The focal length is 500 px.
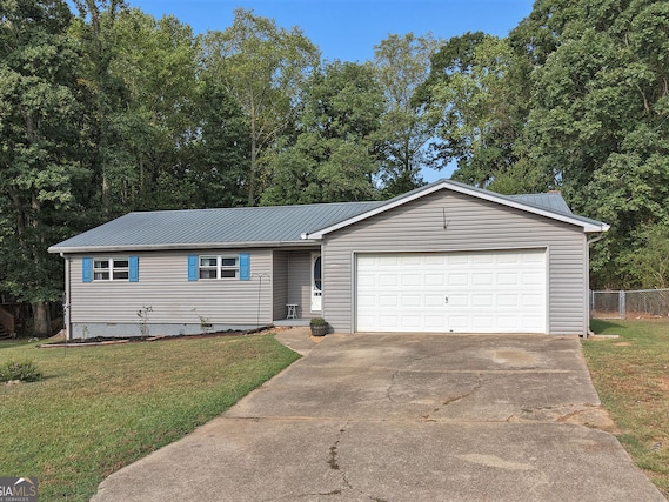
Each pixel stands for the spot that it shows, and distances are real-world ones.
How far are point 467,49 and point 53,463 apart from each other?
35.9 metres

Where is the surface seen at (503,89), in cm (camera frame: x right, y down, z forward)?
(1070, -1017, 3151)

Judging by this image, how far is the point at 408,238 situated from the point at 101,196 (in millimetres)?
19722

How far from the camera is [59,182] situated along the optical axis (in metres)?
20.8

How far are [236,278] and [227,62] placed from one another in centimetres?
2362

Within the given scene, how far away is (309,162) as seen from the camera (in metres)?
29.3

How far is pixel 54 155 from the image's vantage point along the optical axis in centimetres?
2339

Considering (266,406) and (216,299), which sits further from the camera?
(216,299)

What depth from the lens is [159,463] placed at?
5.05 metres

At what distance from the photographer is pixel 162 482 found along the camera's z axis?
4.61 m

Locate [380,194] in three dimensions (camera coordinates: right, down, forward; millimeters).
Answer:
(2857, -3513, 31102)

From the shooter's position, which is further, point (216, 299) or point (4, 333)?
point (4, 333)

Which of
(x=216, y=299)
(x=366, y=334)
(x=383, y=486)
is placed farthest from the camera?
(x=216, y=299)

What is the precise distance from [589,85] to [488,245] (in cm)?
1420

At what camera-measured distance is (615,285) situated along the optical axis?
882 inches

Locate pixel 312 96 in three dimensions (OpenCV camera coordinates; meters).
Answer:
(-1.39, -9.60, 31.20)

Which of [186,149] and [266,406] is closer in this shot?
[266,406]

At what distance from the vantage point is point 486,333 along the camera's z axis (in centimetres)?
1234

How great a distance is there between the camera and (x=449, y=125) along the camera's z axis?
34060mm

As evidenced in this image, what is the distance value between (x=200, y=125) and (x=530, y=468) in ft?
108

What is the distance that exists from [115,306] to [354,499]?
14.7 m

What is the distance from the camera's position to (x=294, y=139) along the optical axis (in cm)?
3449

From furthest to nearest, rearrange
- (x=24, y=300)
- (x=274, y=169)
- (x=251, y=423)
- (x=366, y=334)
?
1. (x=274, y=169)
2. (x=24, y=300)
3. (x=366, y=334)
4. (x=251, y=423)
